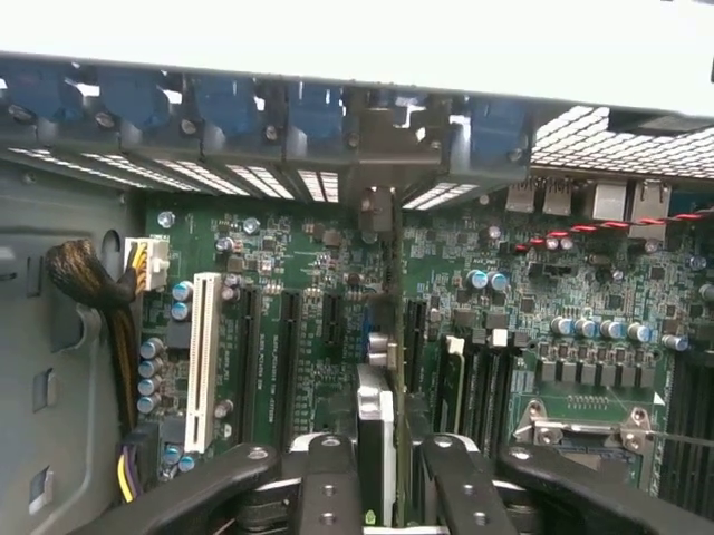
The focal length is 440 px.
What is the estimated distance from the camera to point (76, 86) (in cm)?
9.9

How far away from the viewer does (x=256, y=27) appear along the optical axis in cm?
6.7

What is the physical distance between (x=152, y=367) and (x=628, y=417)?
24.4 cm

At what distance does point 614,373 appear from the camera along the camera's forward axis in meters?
0.221

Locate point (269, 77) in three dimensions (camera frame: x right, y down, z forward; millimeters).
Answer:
(-14, -31, 69)

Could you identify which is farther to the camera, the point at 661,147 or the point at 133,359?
the point at 133,359

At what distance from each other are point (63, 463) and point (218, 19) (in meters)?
0.186

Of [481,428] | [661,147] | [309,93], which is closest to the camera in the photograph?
[309,93]

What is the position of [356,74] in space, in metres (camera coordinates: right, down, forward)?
(0.000, -0.031, 0.068)

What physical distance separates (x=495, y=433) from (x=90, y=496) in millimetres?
194

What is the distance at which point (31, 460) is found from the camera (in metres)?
0.157

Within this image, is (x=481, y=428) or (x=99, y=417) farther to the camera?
(x=481, y=428)

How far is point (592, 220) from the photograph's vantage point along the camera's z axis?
0.197 metres

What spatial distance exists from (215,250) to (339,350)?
79mm

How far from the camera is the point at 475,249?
0.724 ft

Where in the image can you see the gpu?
(377, 429)

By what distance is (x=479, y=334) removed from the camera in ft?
0.674

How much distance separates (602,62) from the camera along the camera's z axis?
69mm
